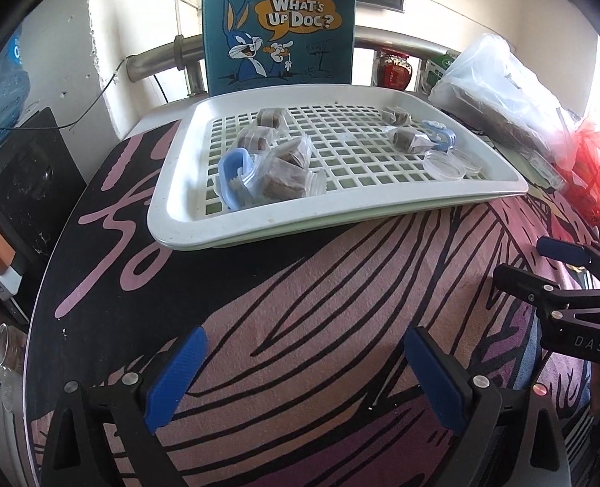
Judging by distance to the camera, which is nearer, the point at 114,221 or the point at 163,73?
the point at 114,221

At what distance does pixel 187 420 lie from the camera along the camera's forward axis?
83mm

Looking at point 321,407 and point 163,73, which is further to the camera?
point 163,73

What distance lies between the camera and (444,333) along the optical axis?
4.35 inches

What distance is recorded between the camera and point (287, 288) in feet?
0.430

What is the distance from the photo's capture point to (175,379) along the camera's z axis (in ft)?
0.247

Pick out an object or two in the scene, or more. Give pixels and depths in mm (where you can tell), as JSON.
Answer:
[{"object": "teal cartoon tote bag", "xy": [279, 38]}, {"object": "white slotted tray", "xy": [263, 225], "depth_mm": 111}]

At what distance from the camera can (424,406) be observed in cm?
8.7

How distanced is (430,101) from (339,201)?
0.417 meters

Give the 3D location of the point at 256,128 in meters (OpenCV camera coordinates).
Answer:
(-0.038, -0.100, 0.195)

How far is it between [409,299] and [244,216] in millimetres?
98

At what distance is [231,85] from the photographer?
1.139ft

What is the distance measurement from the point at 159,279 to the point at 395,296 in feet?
0.460

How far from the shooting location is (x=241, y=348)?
0.109m

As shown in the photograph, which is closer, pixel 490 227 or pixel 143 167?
pixel 490 227

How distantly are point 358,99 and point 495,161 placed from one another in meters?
0.202

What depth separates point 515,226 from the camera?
0.167m

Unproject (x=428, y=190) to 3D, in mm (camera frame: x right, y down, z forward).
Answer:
(75, -32, 129)
